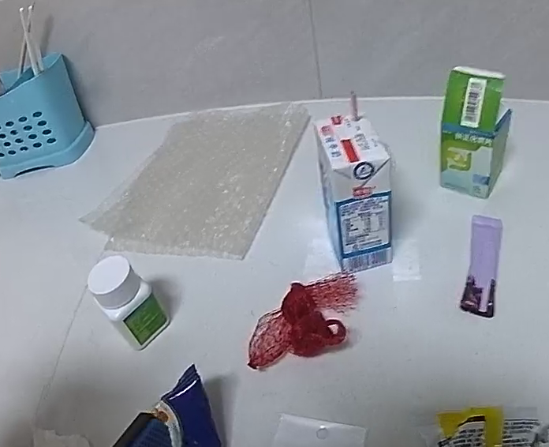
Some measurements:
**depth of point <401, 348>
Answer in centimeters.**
32.8 centimeters

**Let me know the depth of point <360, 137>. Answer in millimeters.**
334 millimeters

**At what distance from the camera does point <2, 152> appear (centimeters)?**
61.2 centimeters

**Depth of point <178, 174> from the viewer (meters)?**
0.528 meters

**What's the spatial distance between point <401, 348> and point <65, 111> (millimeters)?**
511 millimeters

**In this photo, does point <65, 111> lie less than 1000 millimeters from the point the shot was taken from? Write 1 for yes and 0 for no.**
1

